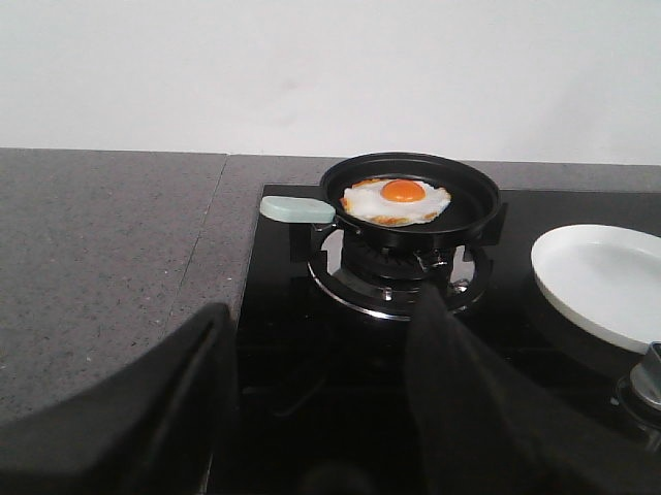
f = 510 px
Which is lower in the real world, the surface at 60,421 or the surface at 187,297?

the surface at 187,297

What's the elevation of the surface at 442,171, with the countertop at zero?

0.084 meters

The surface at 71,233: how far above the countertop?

0.000 meters

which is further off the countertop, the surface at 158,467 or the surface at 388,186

the surface at 158,467

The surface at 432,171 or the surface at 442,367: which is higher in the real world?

the surface at 442,367

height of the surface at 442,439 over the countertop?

0.222 meters

